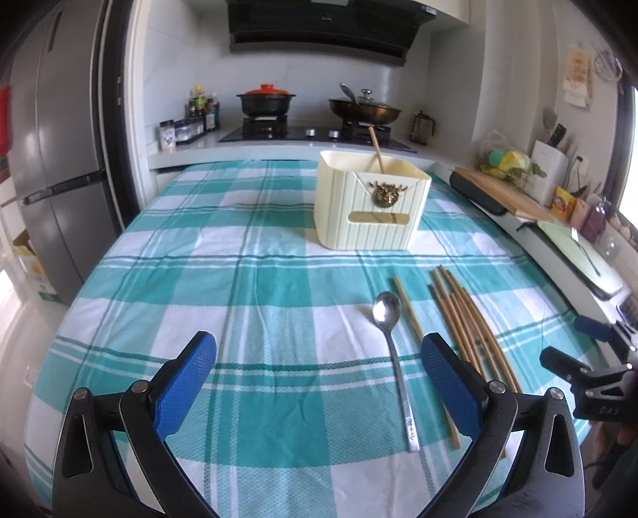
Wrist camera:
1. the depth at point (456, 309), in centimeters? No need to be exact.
29 cm
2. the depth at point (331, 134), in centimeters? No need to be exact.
83 cm
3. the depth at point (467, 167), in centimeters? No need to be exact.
86 cm
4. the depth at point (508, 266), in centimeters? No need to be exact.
38 cm
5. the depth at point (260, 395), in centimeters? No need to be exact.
19 cm
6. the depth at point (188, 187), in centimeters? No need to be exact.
56 cm
